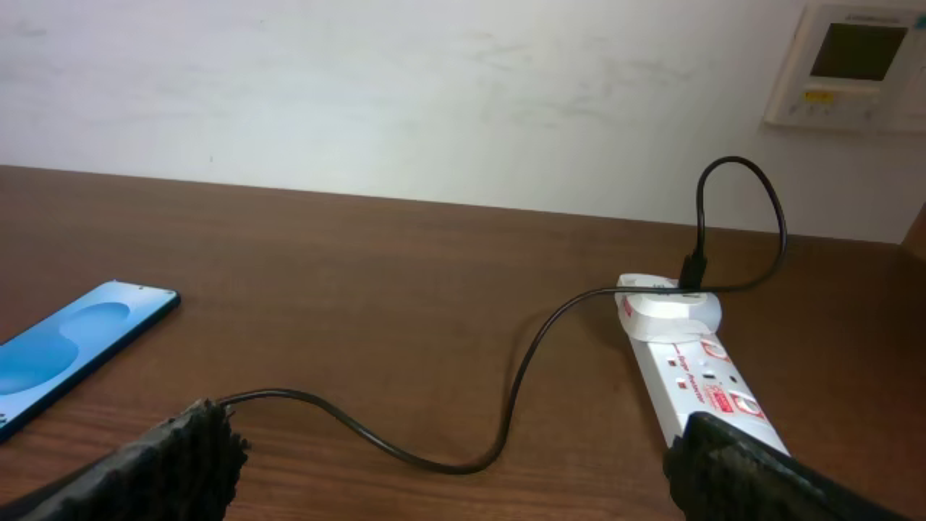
[INFO] the phone fingertip range: 367 mm.
